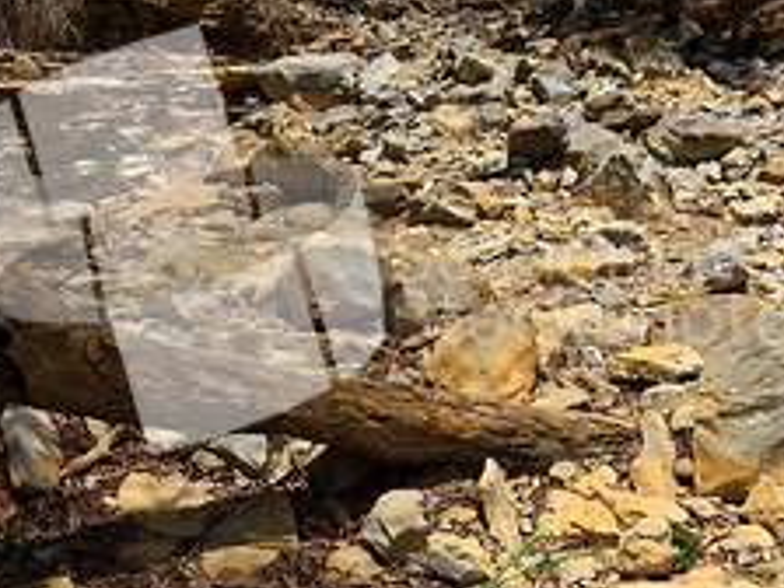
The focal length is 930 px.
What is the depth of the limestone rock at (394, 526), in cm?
253.9
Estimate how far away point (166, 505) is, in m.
2.83
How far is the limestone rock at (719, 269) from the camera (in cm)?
403.5
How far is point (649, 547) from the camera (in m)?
2.35
